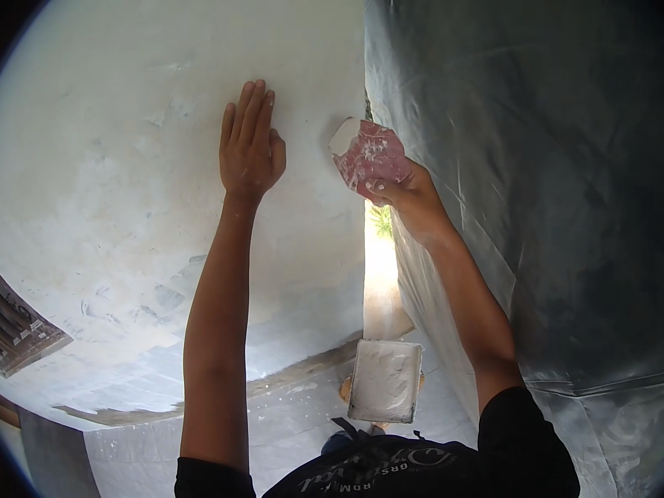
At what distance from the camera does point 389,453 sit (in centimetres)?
29.5

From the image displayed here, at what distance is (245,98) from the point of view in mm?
266

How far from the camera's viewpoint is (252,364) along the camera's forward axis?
0.908m

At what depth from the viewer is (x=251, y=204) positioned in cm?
33.8

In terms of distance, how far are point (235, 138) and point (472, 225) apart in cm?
35.5

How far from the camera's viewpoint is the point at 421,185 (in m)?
0.274

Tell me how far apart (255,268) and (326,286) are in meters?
0.220

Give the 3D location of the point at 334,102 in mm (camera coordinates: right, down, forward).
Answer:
(0, -209, 321)

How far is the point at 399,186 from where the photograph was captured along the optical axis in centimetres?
27.9

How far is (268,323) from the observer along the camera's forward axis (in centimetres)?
71.0

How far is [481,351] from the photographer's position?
0.991 ft

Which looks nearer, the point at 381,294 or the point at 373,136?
the point at 373,136

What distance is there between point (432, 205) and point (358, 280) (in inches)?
18.34

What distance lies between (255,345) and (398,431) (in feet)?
3.196

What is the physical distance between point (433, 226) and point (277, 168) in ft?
0.702

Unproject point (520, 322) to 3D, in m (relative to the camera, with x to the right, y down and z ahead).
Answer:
(0.275, 0.108, 0.286)

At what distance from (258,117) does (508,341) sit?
0.453 metres

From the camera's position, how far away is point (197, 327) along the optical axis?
0.259 m

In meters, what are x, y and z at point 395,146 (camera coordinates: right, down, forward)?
(0.072, -0.119, 0.272)
